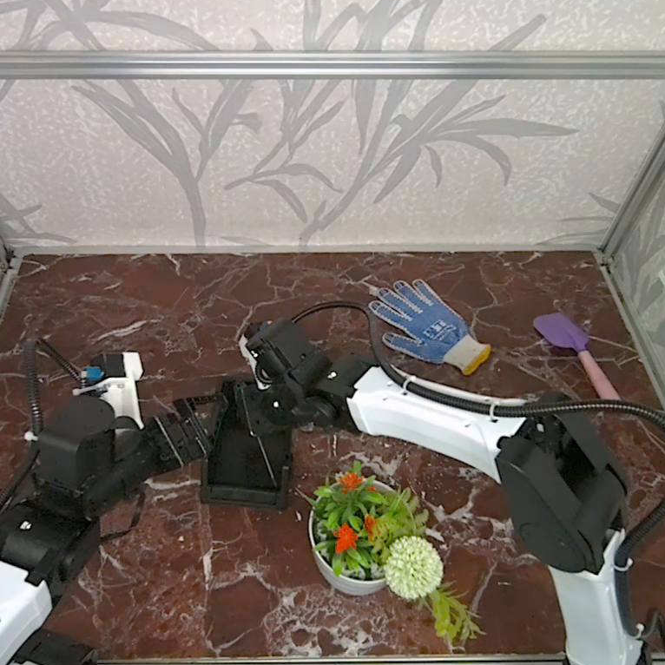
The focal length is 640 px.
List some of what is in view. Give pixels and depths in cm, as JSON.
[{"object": "black plastic bin", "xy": [246, 464], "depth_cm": 96.7}, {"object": "purple pink silicone spatula", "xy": [557, 327], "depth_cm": 111.2}, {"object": "blue dotted work glove", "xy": [436, 333], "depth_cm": 110.8}, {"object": "potted artificial flower plant", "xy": [365, 541], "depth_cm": 72.4}]
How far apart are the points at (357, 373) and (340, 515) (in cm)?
17.7
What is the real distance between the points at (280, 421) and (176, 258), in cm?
52.6
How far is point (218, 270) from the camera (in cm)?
121.5
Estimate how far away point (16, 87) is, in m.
1.008
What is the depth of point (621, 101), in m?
1.038
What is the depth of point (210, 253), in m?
1.251
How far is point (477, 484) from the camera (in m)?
0.939
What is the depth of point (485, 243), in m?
1.284
